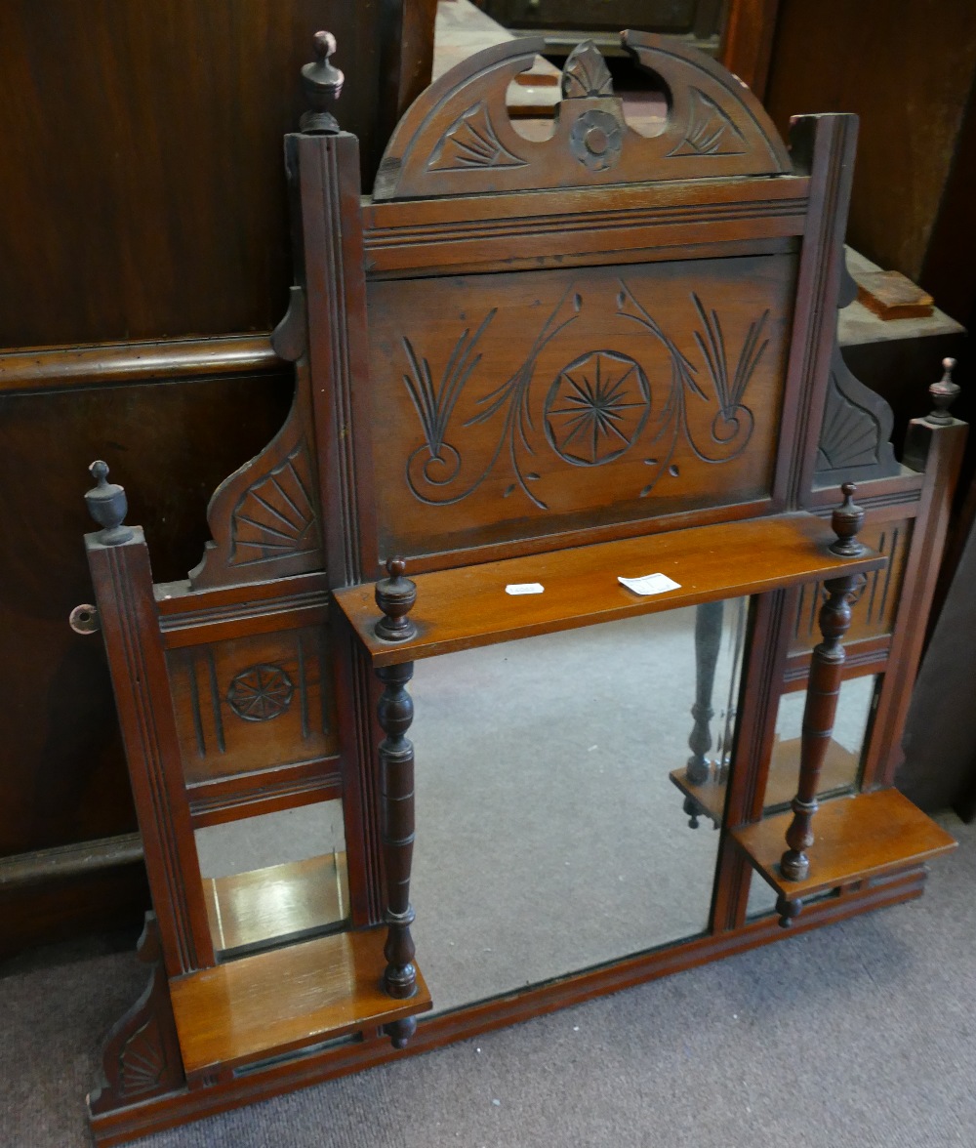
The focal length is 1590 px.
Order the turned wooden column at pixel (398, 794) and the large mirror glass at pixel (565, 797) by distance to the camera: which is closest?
The turned wooden column.

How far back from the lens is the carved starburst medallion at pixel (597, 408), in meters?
Approximately 1.80 m.

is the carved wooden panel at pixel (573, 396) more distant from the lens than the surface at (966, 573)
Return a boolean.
False

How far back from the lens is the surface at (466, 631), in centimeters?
Approximately 165 cm.

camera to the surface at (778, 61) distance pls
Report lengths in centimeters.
Approximately 240 cm.

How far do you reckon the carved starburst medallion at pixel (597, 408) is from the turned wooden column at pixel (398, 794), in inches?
Approximately 19 in.

